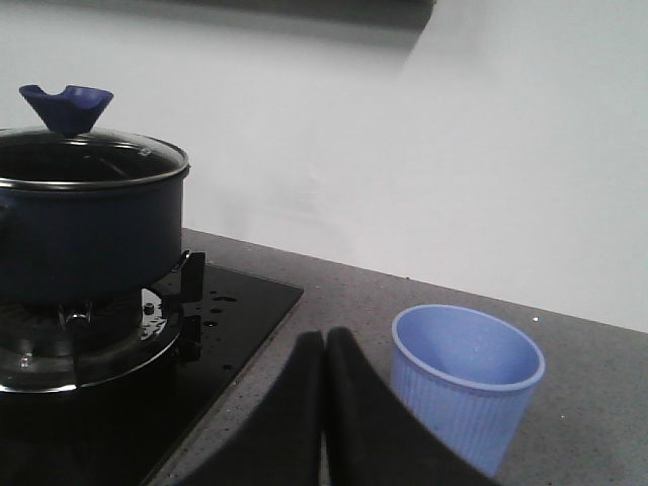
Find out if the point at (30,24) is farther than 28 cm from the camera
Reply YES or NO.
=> YES.
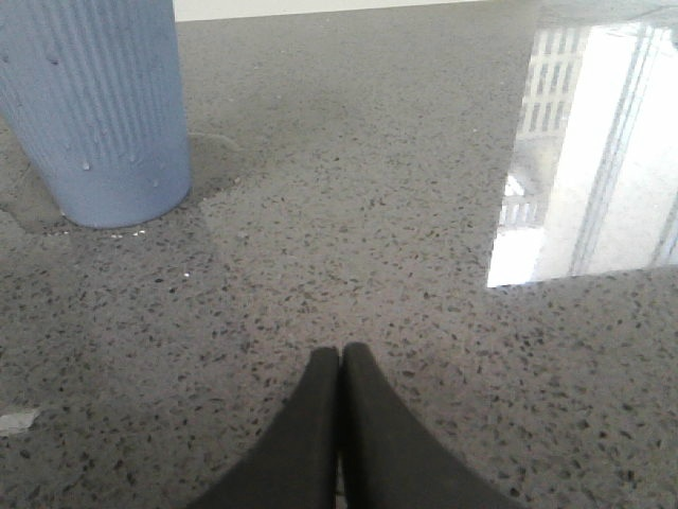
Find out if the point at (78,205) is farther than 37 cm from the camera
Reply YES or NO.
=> NO.
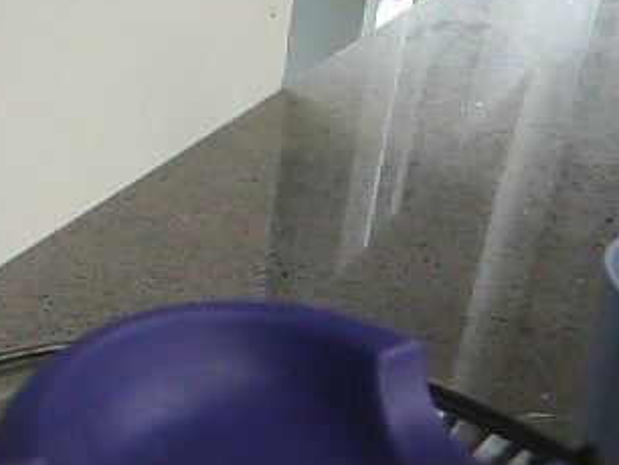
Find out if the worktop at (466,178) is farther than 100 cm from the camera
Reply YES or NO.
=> NO.
